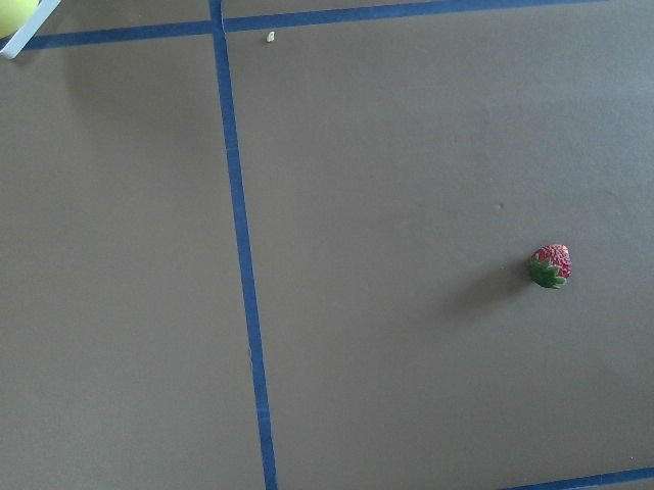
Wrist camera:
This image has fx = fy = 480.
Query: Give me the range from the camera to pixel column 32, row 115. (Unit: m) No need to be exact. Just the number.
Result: 0.35
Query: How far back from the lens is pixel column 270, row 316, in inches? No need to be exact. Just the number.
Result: 15
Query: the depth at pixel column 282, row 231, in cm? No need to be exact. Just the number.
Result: 37
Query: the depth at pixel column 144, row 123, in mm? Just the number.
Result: 356
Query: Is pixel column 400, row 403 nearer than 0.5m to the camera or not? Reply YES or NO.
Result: YES.
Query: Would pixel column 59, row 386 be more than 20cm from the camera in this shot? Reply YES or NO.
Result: YES.
